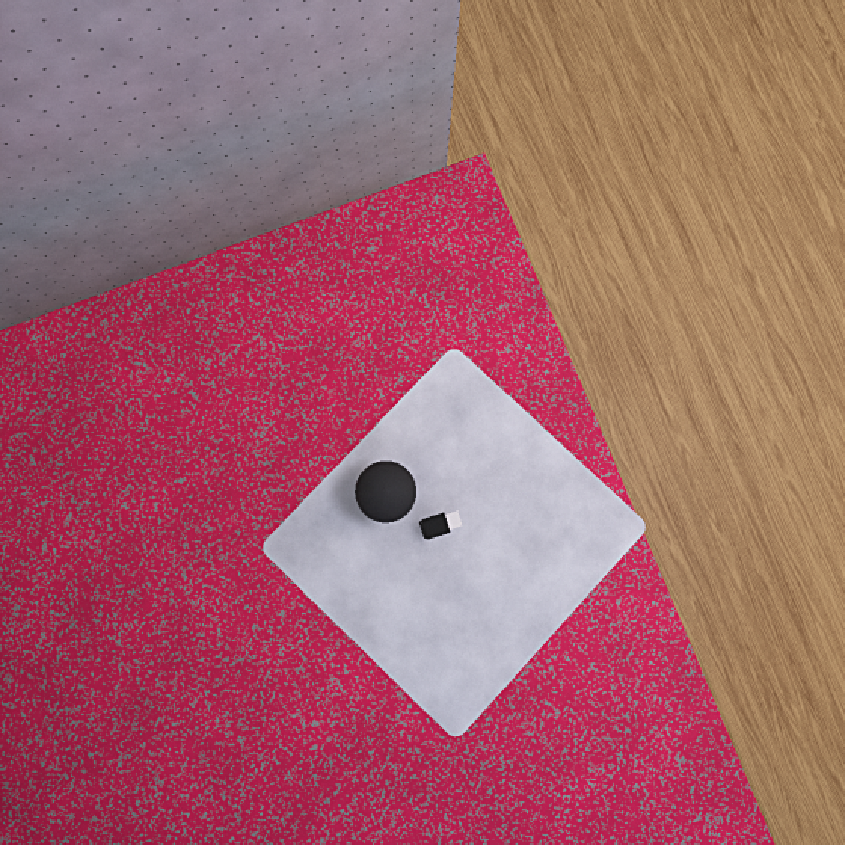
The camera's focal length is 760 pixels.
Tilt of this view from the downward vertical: 7°
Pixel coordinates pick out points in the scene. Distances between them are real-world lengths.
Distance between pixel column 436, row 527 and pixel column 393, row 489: 0.08 m
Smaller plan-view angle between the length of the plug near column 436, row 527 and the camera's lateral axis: 18°
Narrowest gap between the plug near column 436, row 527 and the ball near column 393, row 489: 0.02 m
